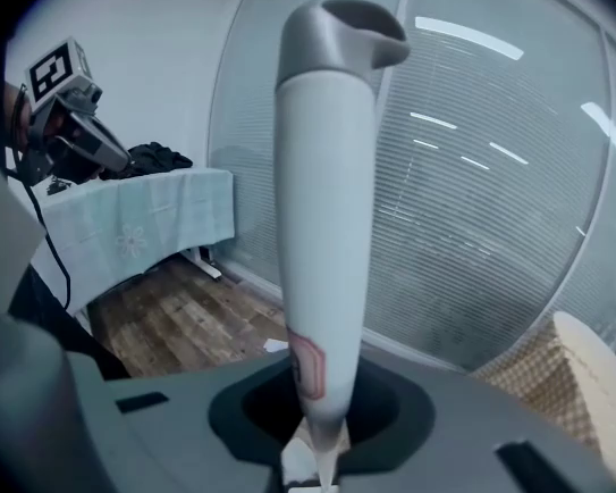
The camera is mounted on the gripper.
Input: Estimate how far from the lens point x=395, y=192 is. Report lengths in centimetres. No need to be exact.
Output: approximately 63 centimeters
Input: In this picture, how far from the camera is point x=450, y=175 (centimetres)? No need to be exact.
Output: approximately 50 centimeters
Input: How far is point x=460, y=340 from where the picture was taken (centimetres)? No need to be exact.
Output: approximately 63 centimeters
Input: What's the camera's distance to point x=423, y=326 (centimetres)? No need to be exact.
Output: approximately 73 centimeters
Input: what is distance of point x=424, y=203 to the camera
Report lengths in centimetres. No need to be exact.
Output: approximately 58 centimeters
